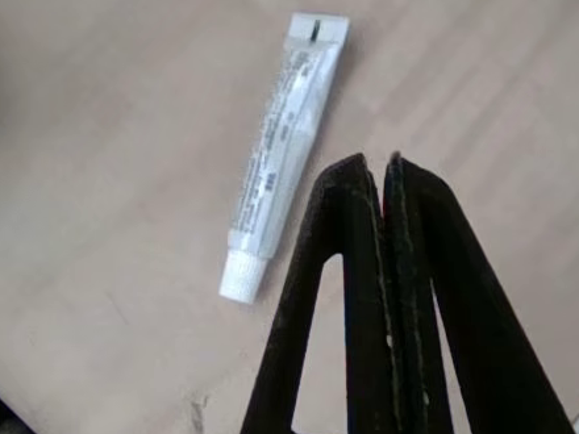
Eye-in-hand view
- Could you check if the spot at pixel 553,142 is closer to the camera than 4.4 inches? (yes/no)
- no
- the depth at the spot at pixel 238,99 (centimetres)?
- 22.1 centimetres
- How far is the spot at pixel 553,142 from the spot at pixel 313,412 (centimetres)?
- 9.4 centimetres
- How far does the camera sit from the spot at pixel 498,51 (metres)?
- 0.216 metres
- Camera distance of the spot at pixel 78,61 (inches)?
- 8.8 inches
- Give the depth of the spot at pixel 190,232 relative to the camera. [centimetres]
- 22.1 centimetres
